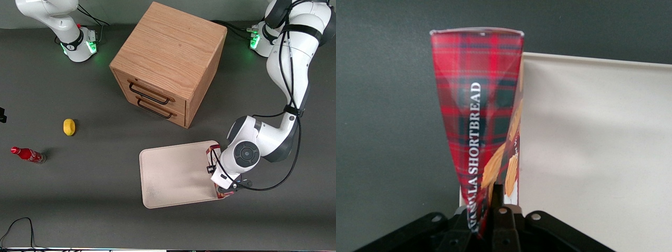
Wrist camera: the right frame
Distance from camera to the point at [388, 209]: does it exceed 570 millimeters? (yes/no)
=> no
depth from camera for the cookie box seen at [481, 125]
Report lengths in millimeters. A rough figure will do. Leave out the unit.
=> 84
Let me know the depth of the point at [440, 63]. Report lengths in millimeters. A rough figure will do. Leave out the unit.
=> 82
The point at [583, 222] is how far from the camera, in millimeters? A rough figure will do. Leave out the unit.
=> 256
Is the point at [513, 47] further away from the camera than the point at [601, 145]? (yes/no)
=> no
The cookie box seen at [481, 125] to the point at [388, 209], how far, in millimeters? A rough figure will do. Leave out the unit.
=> 230
